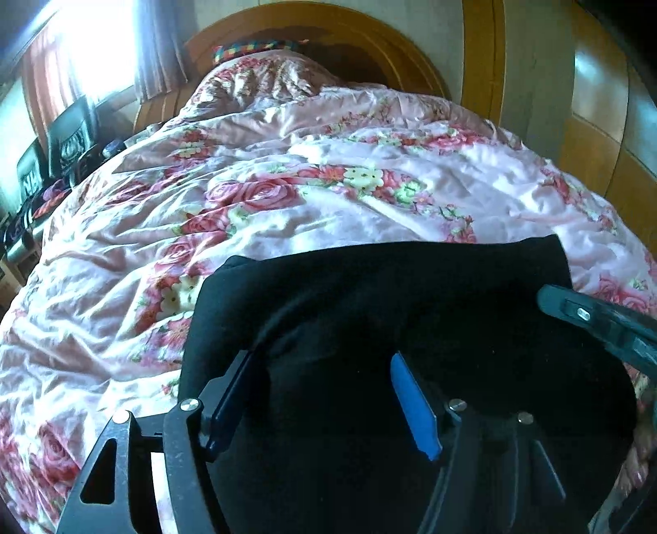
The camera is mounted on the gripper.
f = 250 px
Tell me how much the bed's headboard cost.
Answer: The photo doesn't show what the headboard cost, so I can't tell.
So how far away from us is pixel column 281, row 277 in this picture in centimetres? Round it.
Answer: Roughly 14 cm.
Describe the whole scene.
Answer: A bed with a curved wooden headboard is covered by a rumpled floral quilt, and a folded black cloth item lies at the near end. Dark gripper parts reach in from the bottom and right edges. Behind the bed, bright light comes through a curtained window near some dark chairs on the left.
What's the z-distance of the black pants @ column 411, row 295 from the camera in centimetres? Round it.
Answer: Roughly 14 cm.
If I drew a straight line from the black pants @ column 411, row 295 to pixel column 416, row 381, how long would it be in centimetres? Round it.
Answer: Roughly 6 cm.
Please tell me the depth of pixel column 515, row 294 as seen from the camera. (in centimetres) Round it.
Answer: Roughly 14 cm.
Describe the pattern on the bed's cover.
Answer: It has clusters of pink and red flowers with some pale blooms and green leaves on a light pink background.
